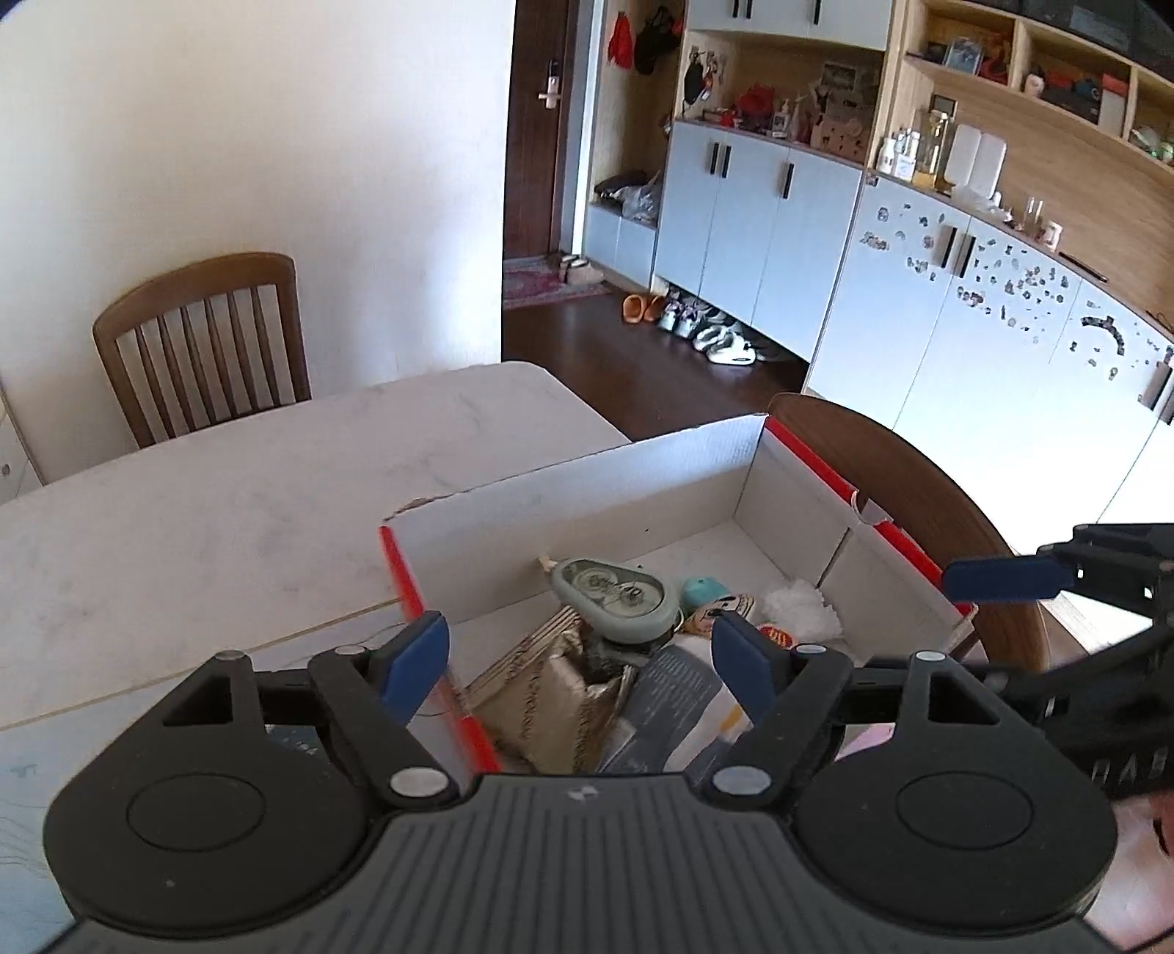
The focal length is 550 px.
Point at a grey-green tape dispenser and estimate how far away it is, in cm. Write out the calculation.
Position in the image: (617, 599)
Edges: (554, 591), (680, 616)
Apparent size = √((680 − 554)² + (616 − 591)²) = 128 px
Actual size ≈ 7.7 cm
Depth = focal length × actual size ÷ apparent size = 550 × 7.7 ÷ 128 = 33.1 cm
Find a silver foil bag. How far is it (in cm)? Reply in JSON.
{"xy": [551, 698], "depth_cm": 27.8}
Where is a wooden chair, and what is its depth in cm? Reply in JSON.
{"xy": [206, 346], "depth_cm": 93.7}
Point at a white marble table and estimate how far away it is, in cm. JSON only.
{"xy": [221, 500], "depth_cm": 42.4}
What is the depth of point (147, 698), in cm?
27.5
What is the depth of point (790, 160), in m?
1.683
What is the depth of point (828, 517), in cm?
35.7
